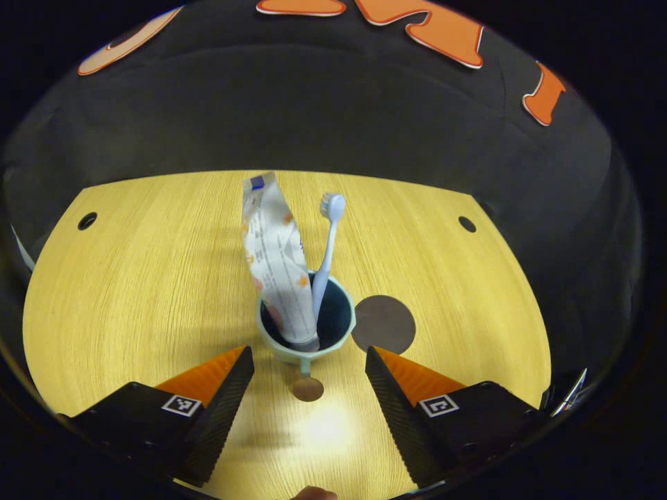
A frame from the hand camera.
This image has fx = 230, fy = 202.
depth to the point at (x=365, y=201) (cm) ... 46.6
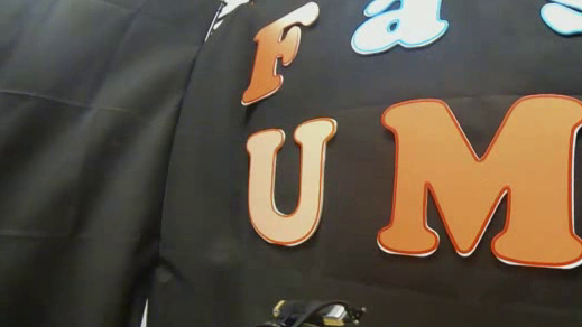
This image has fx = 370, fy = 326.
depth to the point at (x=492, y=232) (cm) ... 46.6
